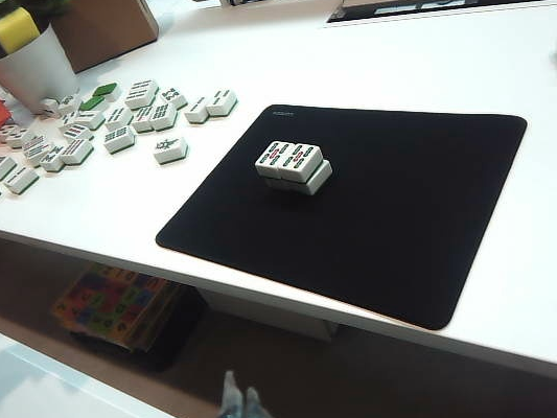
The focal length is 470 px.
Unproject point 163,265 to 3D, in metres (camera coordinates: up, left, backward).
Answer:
(-0.067, 0.134, -0.556)

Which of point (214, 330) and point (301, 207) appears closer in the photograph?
point (301, 207)

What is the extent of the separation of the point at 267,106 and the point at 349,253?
0.346 metres

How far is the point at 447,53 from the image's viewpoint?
2.208 feet

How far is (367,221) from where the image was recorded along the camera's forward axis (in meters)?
0.494

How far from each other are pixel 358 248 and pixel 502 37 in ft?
1.326

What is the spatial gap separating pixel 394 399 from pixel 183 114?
0.794 metres

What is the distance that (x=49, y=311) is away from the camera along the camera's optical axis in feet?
5.571

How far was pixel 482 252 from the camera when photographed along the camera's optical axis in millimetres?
425

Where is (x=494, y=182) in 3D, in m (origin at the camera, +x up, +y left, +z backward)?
(0.027, -0.217, -0.476)

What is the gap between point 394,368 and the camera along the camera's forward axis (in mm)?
1147

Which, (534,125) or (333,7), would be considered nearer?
(534,125)

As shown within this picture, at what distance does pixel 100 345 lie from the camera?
4.898ft

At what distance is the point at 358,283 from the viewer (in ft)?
1.452

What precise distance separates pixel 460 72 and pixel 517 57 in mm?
71

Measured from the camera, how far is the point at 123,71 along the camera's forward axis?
3.405 ft
